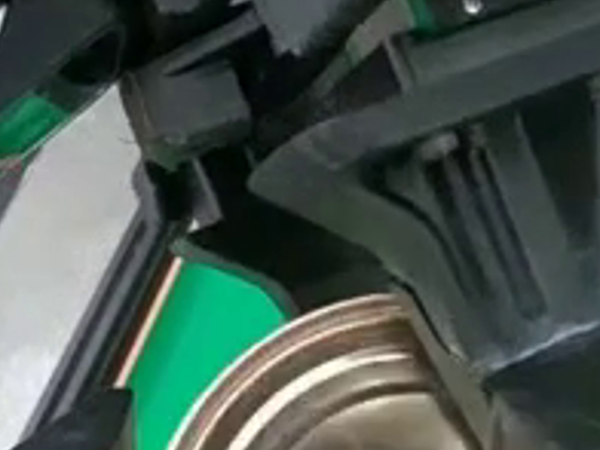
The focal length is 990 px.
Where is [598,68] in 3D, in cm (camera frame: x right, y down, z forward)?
(3.6, -1.9, 12.3)

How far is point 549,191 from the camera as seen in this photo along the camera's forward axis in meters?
0.127

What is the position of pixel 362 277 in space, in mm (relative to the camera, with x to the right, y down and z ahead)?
(12, 10, 192)

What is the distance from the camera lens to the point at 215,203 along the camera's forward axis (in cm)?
18.9

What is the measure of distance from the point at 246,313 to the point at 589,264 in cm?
31.3

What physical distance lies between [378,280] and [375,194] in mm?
62

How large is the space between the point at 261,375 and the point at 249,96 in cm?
4.8

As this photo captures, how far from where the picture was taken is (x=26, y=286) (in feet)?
5.545

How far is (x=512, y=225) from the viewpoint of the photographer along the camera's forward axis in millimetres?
125

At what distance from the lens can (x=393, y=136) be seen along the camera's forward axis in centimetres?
12.3

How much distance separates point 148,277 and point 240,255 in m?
0.278

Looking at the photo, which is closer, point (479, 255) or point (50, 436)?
point (50, 436)

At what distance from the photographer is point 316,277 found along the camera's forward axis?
192 mm

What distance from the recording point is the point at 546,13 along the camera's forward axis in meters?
0.125

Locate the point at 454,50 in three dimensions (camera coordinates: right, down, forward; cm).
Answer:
(1.9, -2.1, 12.4)

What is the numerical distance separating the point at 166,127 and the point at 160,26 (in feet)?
0.065

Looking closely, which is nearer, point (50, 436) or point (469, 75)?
point (50, 436)

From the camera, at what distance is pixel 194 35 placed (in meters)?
0.158

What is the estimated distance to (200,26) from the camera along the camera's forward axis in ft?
0.509

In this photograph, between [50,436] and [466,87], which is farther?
[466,87]
